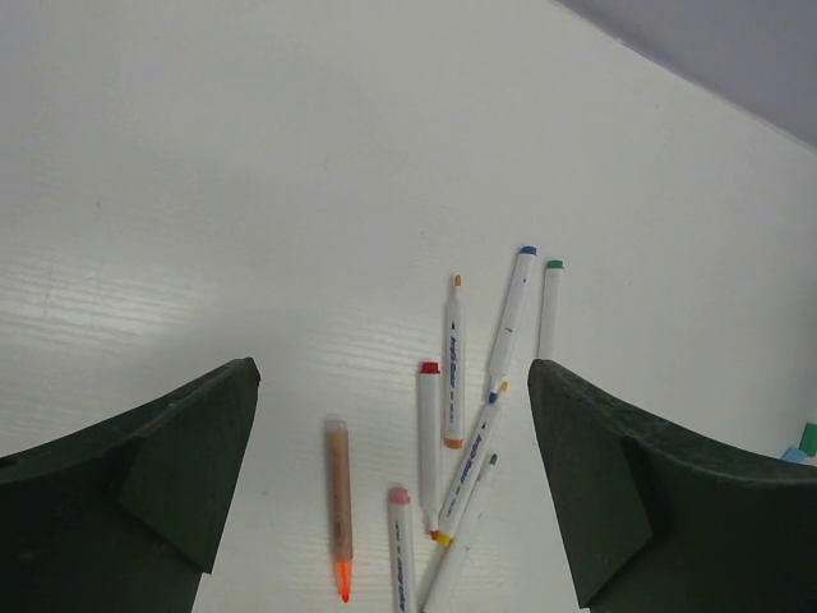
Input: What forward advance puts the fingertips level with the pens seen at x=453, y=370? Round it. Spell it out.
Output: Nine centimetres
Input: Tell me whether the pens seen at x=453, y=370 sits left of the fingers. Answer yes or no.
Output: No
